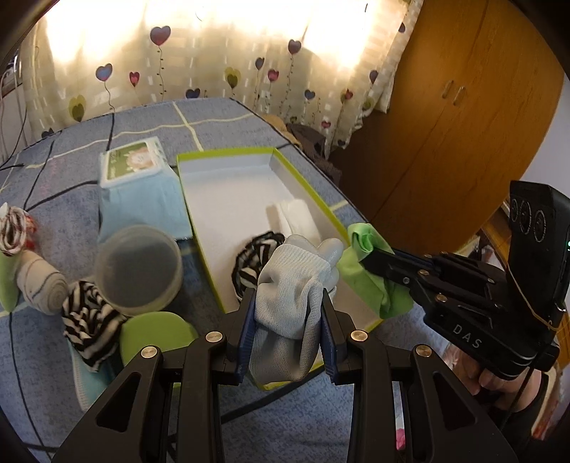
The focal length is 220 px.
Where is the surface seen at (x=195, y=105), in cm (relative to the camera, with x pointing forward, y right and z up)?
(44.7, -22.1, 33.6)

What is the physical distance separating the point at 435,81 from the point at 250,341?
3.354 ft

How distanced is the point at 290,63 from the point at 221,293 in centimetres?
81.9

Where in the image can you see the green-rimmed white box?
(228, 199)

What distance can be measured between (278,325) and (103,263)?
0.426 ft

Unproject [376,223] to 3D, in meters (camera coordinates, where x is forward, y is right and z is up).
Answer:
(1.030, 0.469, 0.078)

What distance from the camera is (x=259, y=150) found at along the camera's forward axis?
0.313 metres

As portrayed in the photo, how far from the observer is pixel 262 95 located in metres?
0.657

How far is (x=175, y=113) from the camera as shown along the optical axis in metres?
0.404

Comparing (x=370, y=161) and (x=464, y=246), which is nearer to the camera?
(x=464, y=246)

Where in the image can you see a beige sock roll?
(39, 285)

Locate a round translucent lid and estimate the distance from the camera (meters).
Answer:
(137, 267), 0.127 meters

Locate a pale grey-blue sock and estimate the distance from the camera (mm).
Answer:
[289,285], 103 mm

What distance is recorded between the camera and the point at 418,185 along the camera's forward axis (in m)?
0.789

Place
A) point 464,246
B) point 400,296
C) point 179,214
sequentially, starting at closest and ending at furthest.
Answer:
point 400,296
point 179,214
point 464,246

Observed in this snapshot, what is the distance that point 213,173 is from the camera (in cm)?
29.0

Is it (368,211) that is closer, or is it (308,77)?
(308,77)

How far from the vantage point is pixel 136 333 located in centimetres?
9.8

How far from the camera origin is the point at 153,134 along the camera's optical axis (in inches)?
12.80

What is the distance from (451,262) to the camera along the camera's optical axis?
0.452 feet

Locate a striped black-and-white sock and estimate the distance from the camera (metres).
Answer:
(255,260), 0.194 metres

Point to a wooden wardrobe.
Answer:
(463, 107)

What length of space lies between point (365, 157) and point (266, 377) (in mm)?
1048
